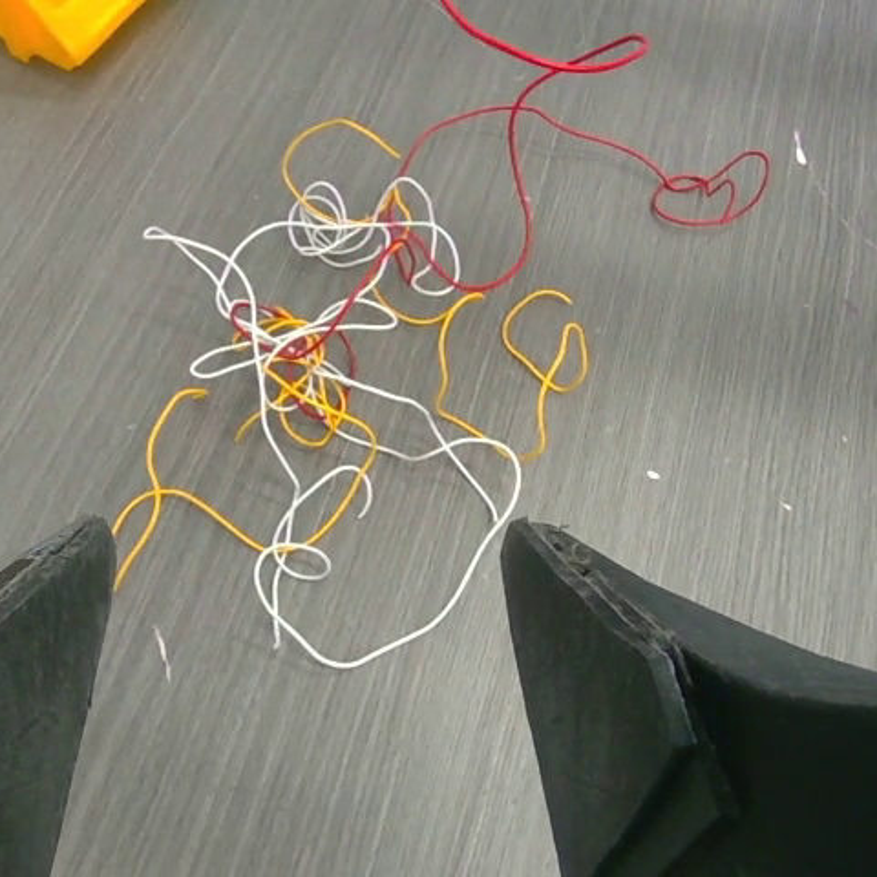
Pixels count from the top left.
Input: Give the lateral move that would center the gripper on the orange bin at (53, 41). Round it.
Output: 16 centimetres to the left.
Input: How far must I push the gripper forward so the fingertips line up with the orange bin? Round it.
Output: 39 centimetres.
